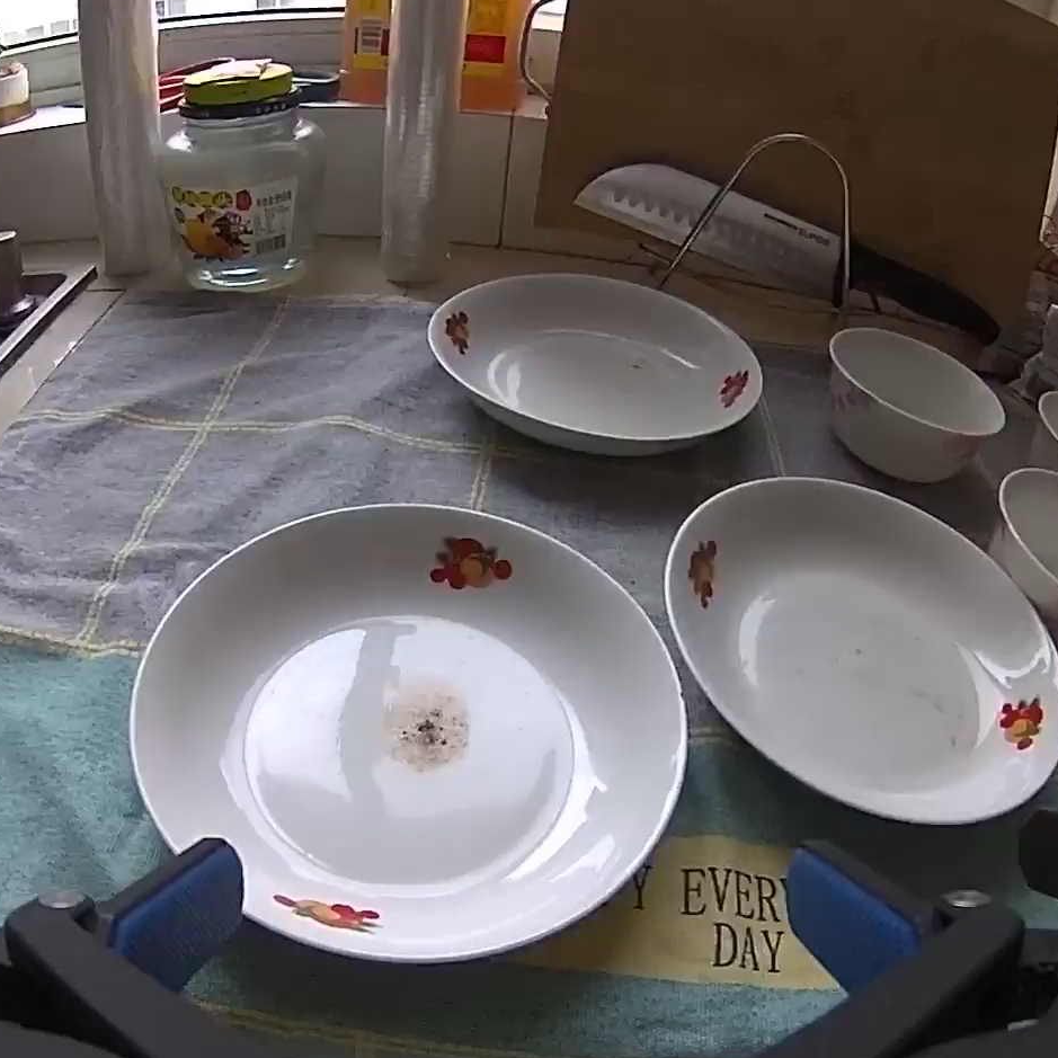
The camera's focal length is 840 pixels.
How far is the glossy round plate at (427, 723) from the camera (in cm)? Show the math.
Real span ≈ 17.8 cm
Opposite edges: (130, 733), (685, 733)
Span in pixels = 685 - 130 = 555 px
Depth = focal length · real span / span in pixels = 840 · 17.8 / 555 = 26.9 cm
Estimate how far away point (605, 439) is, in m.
0.37
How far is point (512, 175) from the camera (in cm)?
54.3
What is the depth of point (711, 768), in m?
0.29
